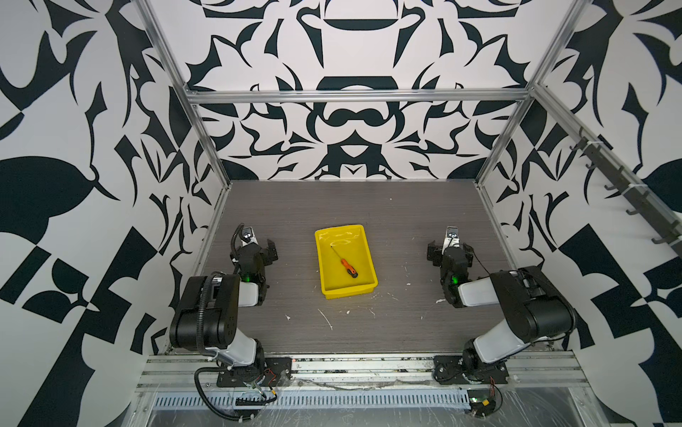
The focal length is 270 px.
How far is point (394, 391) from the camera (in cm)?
72.6
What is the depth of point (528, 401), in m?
0.707
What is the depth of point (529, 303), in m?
0.485
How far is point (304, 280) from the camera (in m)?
0.938
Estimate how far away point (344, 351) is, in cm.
79.4
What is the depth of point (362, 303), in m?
0.887
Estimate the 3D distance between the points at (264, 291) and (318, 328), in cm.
22.1
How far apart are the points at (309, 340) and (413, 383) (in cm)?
31.3
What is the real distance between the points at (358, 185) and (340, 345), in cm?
68.3
